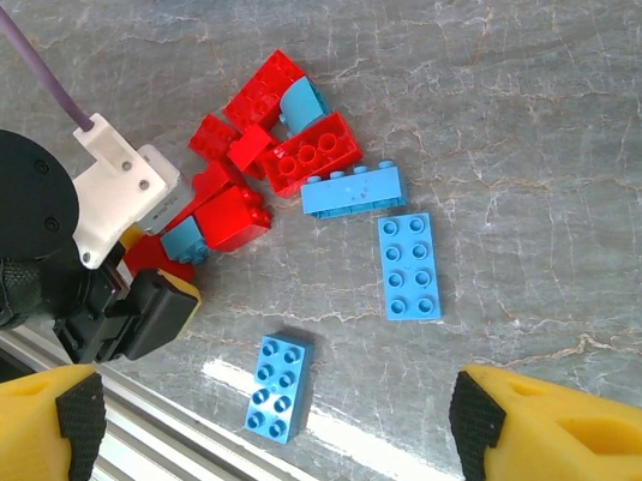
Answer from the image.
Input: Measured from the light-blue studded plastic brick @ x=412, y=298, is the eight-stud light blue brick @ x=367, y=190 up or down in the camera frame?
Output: up
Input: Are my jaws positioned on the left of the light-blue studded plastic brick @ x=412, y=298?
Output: yes
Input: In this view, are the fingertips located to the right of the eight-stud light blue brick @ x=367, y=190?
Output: no
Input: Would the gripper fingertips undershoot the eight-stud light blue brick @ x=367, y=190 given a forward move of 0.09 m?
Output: yes
